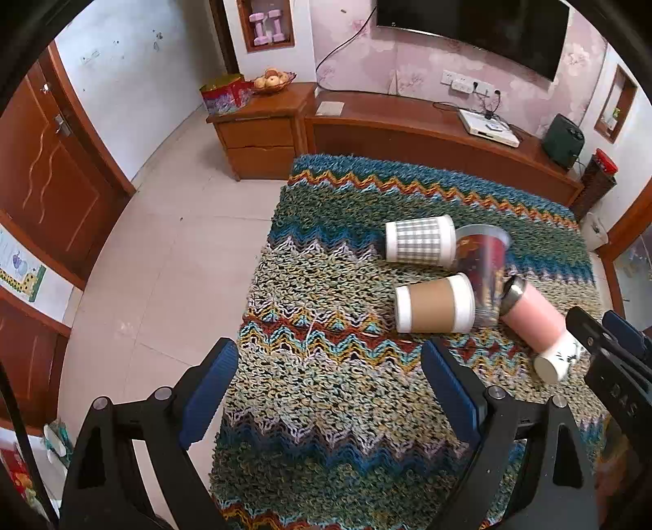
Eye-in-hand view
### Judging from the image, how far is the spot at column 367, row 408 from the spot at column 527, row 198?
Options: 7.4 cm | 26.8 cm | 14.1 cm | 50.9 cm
50.9 cm

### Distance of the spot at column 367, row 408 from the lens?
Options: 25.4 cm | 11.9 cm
25.4 cm

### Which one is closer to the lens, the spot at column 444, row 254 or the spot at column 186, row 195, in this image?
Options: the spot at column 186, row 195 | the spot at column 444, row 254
the spot at column 444, row 254

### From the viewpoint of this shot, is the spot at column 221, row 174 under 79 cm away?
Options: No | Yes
No

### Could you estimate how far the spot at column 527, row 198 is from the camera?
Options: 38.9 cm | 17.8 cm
38.9 cm

